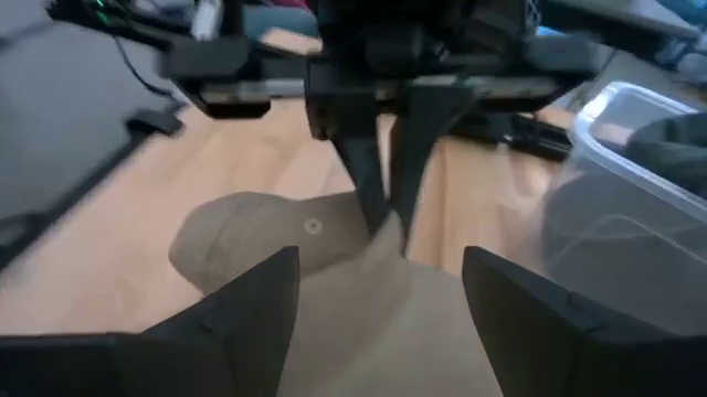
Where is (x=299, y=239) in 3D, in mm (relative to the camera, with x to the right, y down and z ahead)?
(-25, 18, 169)

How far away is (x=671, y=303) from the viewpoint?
285 mm

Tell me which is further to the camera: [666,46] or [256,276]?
[666,46]

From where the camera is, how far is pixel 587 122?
289 millimetres

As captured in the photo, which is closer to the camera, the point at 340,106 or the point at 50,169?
the point at 340,106

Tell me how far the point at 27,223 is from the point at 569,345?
38.5 centimetres

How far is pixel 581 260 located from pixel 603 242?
3.3 cm

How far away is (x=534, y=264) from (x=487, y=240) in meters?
0.051

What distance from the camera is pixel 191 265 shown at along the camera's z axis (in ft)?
0.567

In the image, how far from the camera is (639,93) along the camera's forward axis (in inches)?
13.80

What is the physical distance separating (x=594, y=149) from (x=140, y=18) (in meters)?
0.619

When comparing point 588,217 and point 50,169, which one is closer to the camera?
point 588,217

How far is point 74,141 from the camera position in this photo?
0.368m

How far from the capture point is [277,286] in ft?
0.266

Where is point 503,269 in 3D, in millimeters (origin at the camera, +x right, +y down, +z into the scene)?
(36, 17, 87)

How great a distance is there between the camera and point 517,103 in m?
0.193

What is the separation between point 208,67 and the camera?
14.5 centimetres

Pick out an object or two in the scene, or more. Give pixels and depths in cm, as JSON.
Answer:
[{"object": "hat", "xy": [254, 243], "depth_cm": 16.9}]
